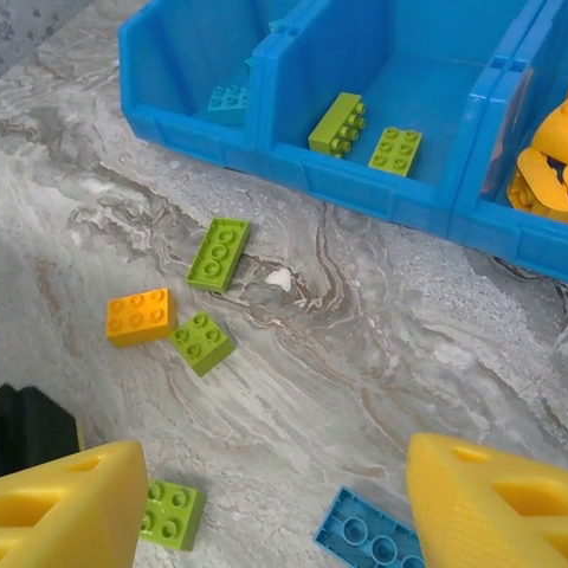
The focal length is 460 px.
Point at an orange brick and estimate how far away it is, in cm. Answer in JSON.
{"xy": [141, 318], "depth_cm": 33.1}
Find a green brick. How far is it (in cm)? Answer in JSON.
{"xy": [175, 505], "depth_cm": 25.9}
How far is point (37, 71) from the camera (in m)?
0.61
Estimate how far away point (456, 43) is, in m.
0.43
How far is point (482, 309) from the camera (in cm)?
30.7
